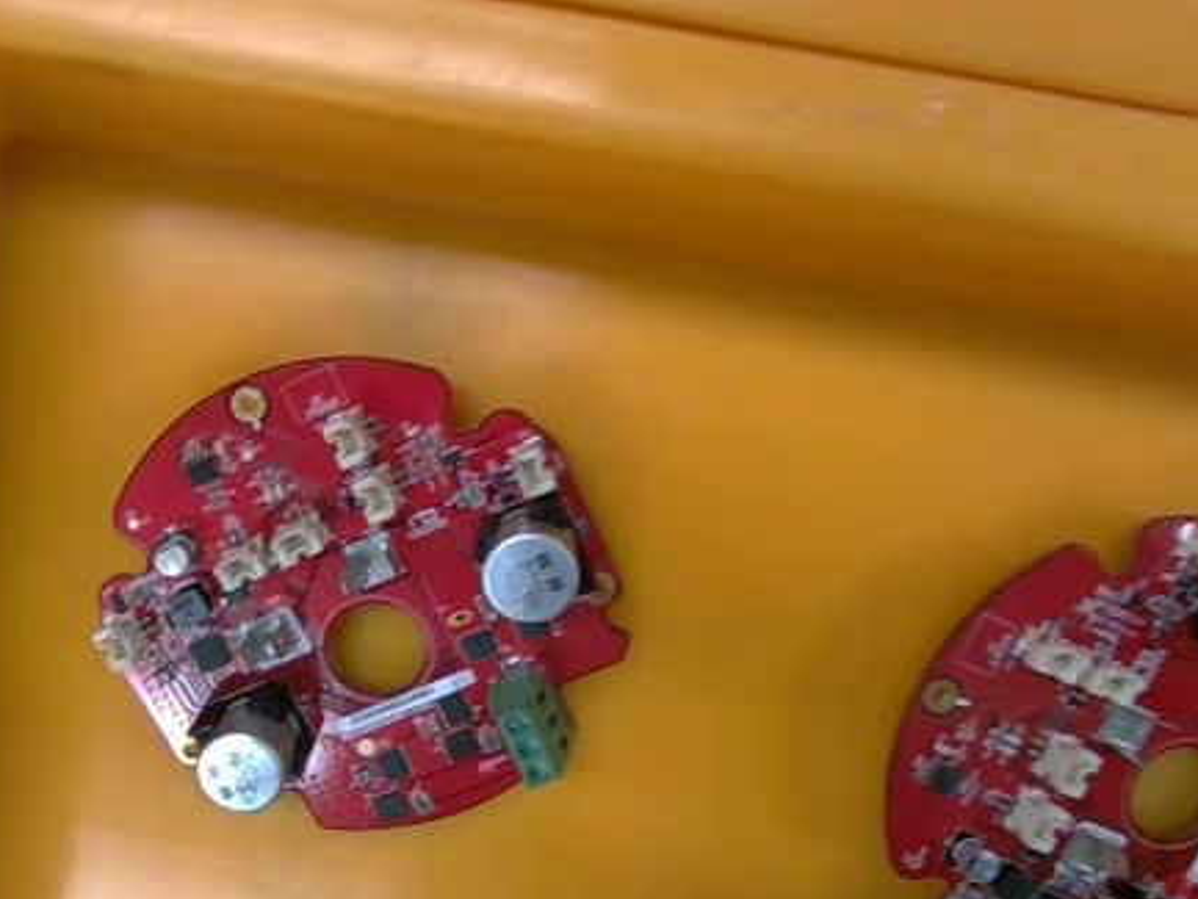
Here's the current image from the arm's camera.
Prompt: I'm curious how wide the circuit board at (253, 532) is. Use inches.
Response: 3.4

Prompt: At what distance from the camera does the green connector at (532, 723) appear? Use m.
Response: 0.190

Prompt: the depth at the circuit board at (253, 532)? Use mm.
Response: 194

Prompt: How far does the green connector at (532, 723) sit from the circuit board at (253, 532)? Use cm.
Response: 6.0

